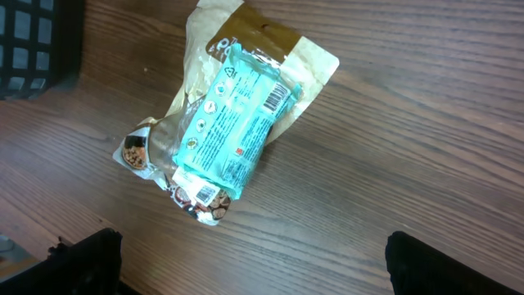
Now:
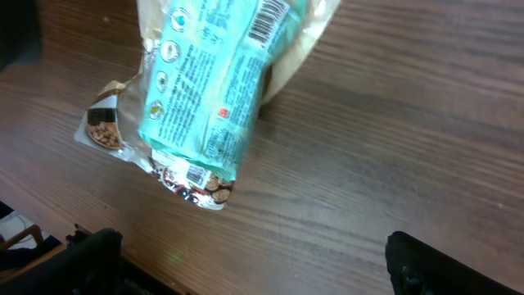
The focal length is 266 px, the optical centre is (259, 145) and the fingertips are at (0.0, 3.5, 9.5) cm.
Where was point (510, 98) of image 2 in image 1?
[410, 161]
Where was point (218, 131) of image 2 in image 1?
[233, 163]
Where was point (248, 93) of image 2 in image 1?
[259, 140]
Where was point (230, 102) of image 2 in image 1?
[245, 145]
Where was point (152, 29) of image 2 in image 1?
[196, 89]
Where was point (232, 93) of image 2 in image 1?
[248, 139]
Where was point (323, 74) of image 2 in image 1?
[305, 132]
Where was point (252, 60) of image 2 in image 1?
[265, 120]
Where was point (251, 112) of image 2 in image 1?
[259, 153]
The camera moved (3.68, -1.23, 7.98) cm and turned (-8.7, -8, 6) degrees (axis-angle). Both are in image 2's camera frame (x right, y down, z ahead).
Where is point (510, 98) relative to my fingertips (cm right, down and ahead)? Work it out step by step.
In image 1: (410, 161)
Lens distortion: small
Without the rotation = (410, 161) rotated by (8.7, 8, -6) degrees = (464, 100)
Parallax in x = 464 - 510 = -46 px
Pixels from centre = 464 - 259 = 205 px
Depth = (focal length * move right - pixels from centre * move ahead) / parallax = (266 * 3.68 - 205 * 7.98) / (-46) = (978.88 - 1635.9) / (-46) = -657.02 / (-46) = 14.3 cm
Right of the camera: about 13.7 cm
Down from the camera: about -2.6 cm
From the fingertips = (right, down, depth) - fingertips = (13.7, -2.6, 14.3) - (0.0, 3.5, 9.5) = (13.7, -6.1, 4.8) cm
Would closing now pinch that exact spot? no
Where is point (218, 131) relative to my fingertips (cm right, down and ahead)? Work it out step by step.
In image 1: (233, 163)
Lens distortion: small
Without the rotation = (233, 163) rotated by (8.7, 8, -6) degrees = (270, 123)
Parallax in x = 270 - 218 = 52 px
Pixels from centre = 270 - 259 = 11 px
Depth = (focal length * move right - pixels from centre * move ahead) / parallax = (266 * 3.68 - 11 * 7.98) / 52 = (978.88 - 87.78) / 52 = 891.1 / 52 = 17.1 cm
Right of the camera = (x - centre x) * depth / focal length = (218 - 259) * 17.1 / 266 = -2.6 cm
Down from the camera = (y - centre y) * depth / focal length = (131 - 145) * 17.1 / 266 = -0.9 cm
From the fingertips = (right, down, depth) - fingertips = (-2.6, -0.9, 17.1) - (0.0, 3.5, 9.5) = (-2.6, -4.4, 7.6) cm
Would closing now pinch that exact spot? no
